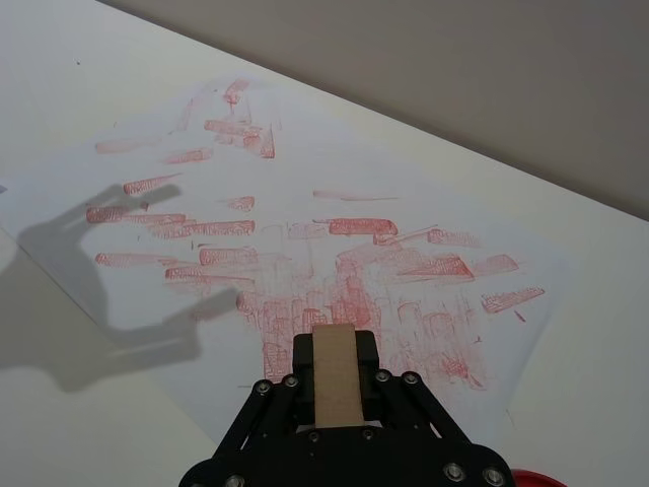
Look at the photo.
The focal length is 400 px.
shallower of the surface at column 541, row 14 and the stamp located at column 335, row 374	stamp located at column 335, row 374
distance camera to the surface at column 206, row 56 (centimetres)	35
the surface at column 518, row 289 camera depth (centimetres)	23
